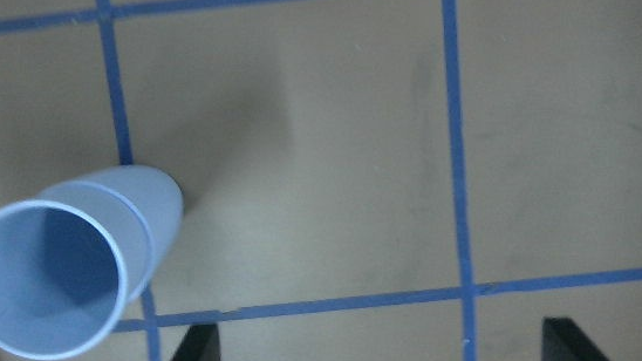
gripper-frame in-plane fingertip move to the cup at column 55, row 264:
184 millimetres to the left, 38 millimetres down
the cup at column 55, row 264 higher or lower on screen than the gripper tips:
higher
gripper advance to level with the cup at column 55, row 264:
167 millimetres
